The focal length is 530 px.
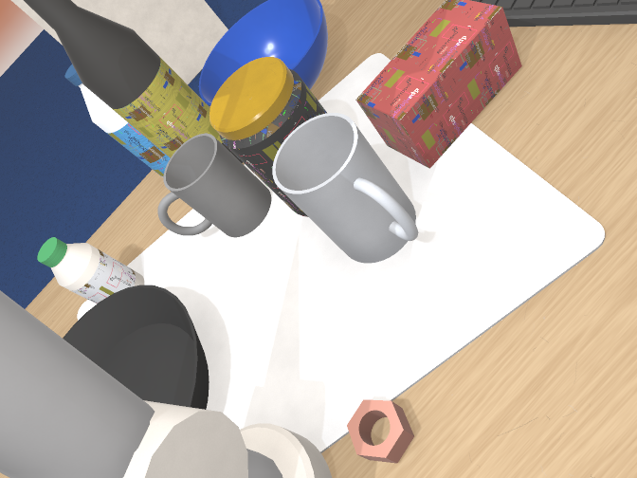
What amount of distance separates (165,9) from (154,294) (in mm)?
2034

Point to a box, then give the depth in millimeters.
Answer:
(442,79), 450 millimeters

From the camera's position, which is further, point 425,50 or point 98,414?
point 425,50

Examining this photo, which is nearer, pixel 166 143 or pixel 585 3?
pixel 585 3

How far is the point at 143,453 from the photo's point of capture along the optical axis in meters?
0.267

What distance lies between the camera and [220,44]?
2.295ft

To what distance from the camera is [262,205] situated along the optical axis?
574 mm

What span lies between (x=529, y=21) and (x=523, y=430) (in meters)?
0.376

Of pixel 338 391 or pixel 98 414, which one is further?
pixel 338 391

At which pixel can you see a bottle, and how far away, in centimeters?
[87,269], 57.0 centimeters

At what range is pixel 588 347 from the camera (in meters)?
0.358

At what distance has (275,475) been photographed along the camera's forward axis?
374 mm

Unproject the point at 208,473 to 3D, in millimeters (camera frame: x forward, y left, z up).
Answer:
(294, 61, -130)

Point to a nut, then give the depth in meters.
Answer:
(366, 425), 0.395 meters

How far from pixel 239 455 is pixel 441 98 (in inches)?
12.79

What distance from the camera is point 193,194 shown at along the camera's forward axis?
525 millimetres

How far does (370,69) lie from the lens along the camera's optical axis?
0.613 m

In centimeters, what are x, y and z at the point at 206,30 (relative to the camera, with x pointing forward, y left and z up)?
(238.2, 50.4, 93.2)

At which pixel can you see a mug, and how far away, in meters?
(346, 189), 0.398 meters

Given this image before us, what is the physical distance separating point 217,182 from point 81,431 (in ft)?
1.029

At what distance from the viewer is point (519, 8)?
0.520 m
